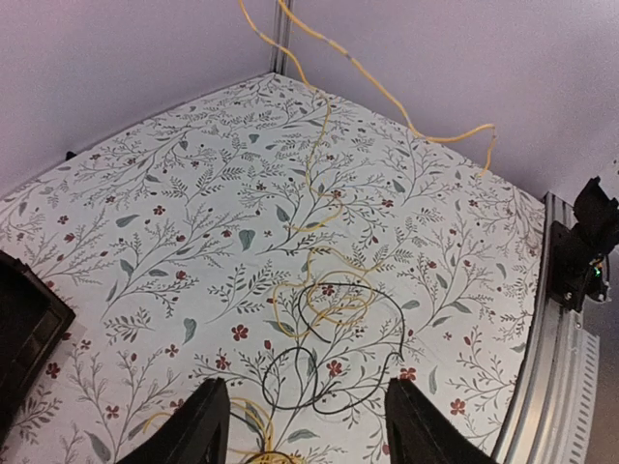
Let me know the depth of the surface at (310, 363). 28.9 cm
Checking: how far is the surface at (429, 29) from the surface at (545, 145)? 33.1 cm
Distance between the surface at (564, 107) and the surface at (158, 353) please 75.1 cm
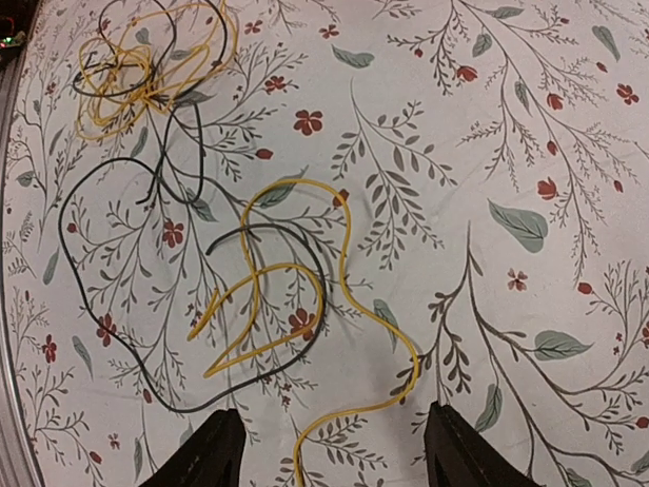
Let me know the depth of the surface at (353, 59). 18.9 cm
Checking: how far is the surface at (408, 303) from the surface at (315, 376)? 5.4 cm
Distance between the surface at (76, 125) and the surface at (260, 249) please 19.7 cm
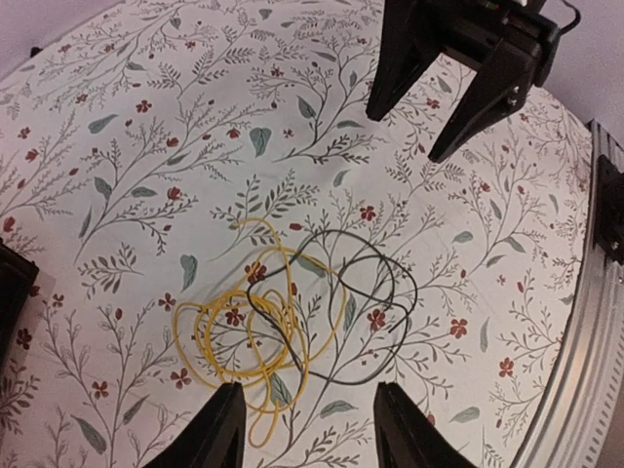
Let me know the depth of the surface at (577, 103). 45.9 cm
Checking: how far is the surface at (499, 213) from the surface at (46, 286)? 41.8 cm
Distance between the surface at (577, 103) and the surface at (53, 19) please 89.1 cm
